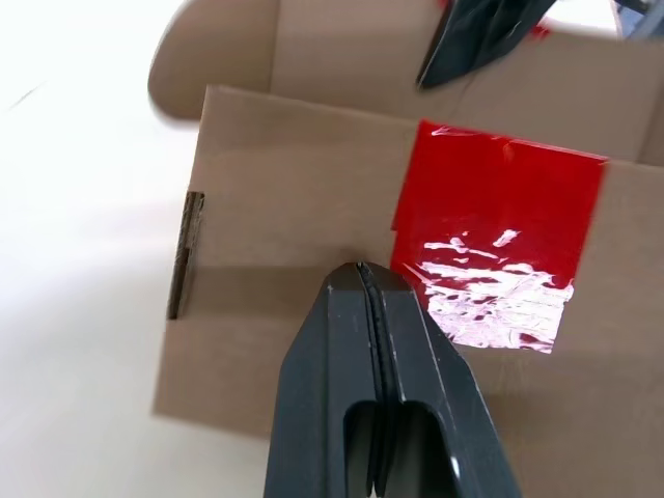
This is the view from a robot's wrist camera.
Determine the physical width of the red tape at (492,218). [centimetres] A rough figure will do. 5 centimeters
